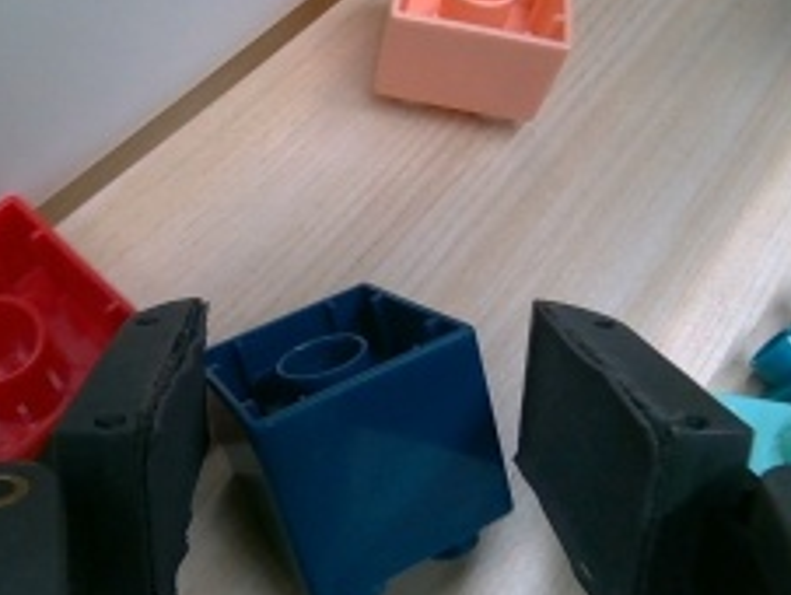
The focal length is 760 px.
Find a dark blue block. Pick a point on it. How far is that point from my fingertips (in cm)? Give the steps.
Where the fingertips would meet: at (369, 375), depth ≈ 11.4 cm
Dark blue block: at (351, 421), depth ≈ 8.4 cm
Ahead = object depth - fingertip depth = 8.4 - 11.4 = -3.0 cm
Right of the fingertips ≈ -0.4 cm
Down from the fingertips ≈ 0.3 cm
Straight-line distance = √(ahead² + right² + down²) = √((-3.0)² + (-0.4)² + 0.3²) = 3.0 cm
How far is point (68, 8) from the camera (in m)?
0.098
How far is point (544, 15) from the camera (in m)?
0.138
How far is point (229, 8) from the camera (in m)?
0.127
